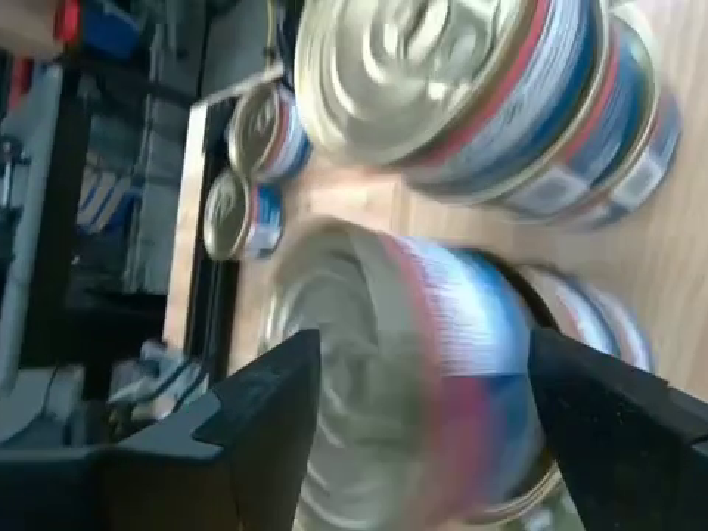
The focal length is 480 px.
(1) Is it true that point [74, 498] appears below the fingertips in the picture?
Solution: yes
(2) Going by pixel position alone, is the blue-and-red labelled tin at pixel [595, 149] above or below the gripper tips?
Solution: above
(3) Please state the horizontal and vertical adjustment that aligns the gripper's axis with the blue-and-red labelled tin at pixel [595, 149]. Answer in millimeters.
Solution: 55 millimeters right and 38 millimeters up
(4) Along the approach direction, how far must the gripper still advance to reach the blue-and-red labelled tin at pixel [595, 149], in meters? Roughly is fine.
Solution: 0.06 meters
